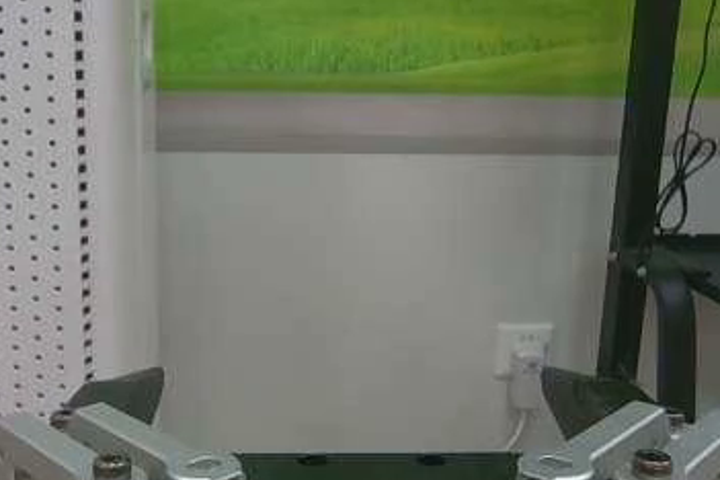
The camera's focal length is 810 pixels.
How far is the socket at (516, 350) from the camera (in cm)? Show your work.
True size ~ 7.9 cm
Edges: (495, 350), (548, 350)
Apparent size = 548 - 495 = 53 px
Distance = focal length * true size / apparent size = 810 * 7.9 / 53 = 120.7 cm
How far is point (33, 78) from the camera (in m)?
0.572
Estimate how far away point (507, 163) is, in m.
1.149
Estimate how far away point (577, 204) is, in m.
1.169
